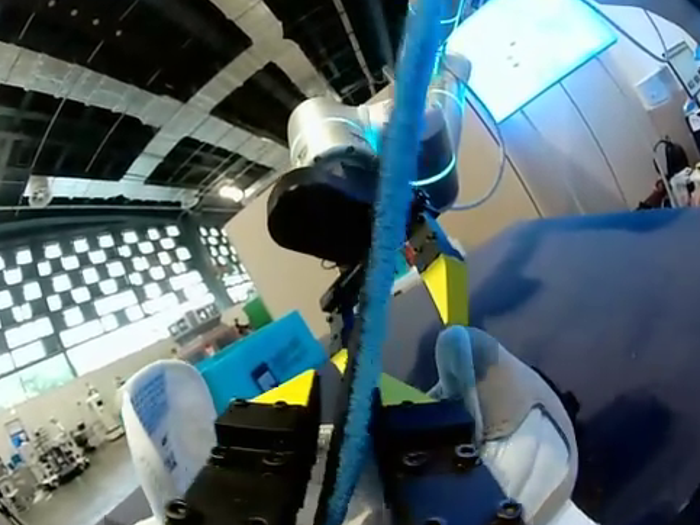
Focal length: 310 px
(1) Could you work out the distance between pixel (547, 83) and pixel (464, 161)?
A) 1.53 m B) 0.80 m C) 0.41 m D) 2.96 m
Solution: B
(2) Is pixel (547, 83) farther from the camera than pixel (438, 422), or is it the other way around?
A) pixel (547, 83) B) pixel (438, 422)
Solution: A
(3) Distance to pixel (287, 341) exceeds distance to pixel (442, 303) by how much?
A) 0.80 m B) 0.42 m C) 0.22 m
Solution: B
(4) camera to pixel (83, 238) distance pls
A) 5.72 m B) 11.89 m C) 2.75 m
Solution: A
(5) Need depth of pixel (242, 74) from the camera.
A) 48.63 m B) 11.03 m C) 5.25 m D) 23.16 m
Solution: C
